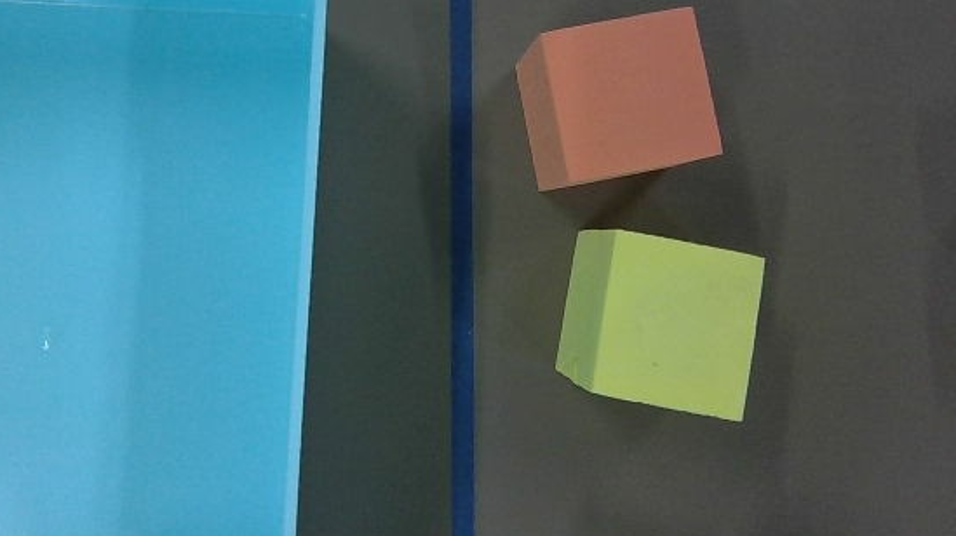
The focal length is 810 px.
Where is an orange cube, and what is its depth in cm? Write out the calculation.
Pixel: (617, 94)
Opposite edges: (524, 115), (707, 80)
Size in the image = sqrt((707 - 524)**2 + (115 - 80)**2) = 186 px
Actual size ~ 7.8 cm
Distance = focal length * actual size / size in the image = 810 * 7.8 / 186 = 34.0 cm
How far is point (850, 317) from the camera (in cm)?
37.4
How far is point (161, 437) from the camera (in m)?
0.35
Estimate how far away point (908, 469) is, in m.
0.37
